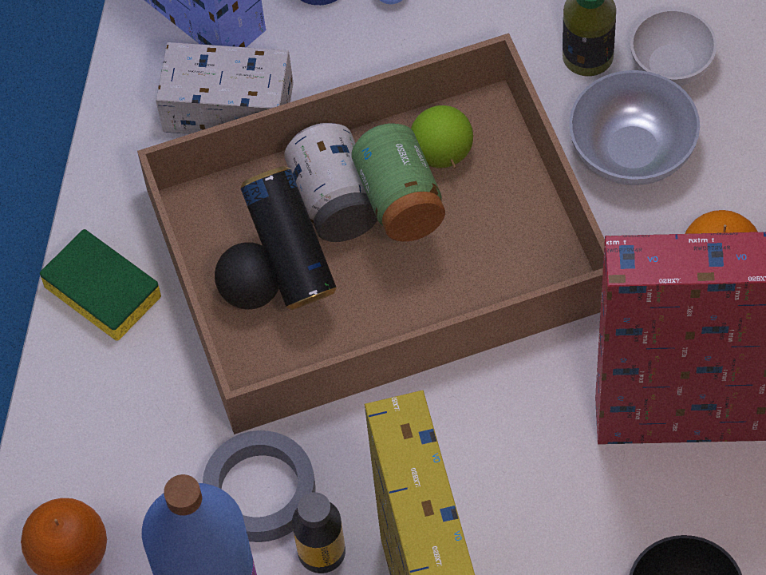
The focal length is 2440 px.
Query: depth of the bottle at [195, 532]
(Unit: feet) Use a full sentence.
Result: The distance from the camera to the bottle at [195, 532] is 6.7ft.
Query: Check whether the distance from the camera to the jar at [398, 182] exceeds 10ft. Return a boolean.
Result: false
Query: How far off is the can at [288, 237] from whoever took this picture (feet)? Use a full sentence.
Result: The can at [288, 237] lies at roughly 7.8ft from the camera.
